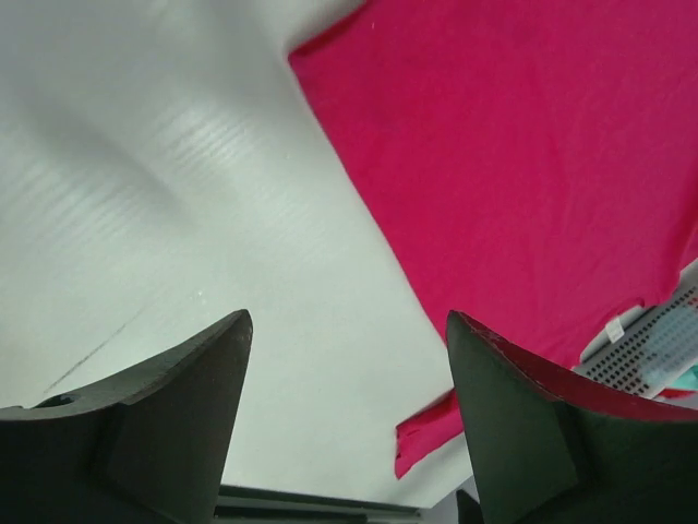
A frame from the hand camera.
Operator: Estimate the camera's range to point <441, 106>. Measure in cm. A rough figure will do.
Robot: The camera is 20 centimetres from point <441, 106>.
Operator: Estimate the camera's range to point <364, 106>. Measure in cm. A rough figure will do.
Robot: The camera is 18 centimetres from point <364, 106>.
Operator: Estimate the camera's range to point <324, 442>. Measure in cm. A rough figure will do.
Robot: The camera is 39 centimetres from point <324, 442>.
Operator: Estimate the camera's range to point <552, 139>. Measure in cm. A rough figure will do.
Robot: The camera is 26 centimetres from point <552, 139>.
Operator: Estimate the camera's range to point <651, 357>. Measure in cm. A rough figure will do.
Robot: The camera is 68 centimetres from point <651, 357>.
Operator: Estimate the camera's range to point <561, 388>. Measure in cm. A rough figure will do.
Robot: The camera is 8 centimetres from point <561, 388>.
